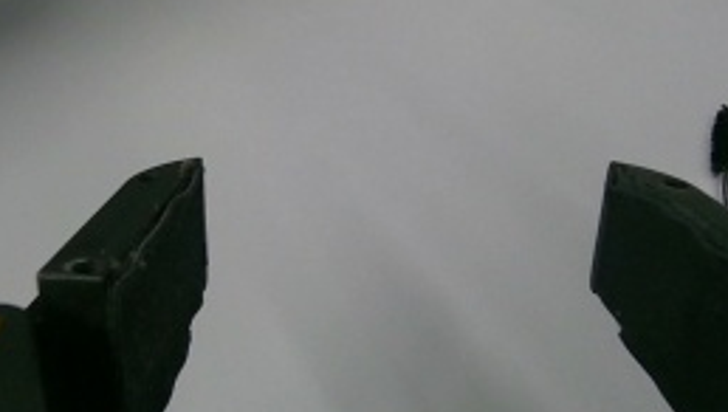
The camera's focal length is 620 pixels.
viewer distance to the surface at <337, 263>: 20.5 centimetres
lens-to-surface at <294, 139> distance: 24.0 centimetres
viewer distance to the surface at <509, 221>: 20.1 centimetres
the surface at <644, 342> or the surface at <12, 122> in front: The surface at <644, 342>
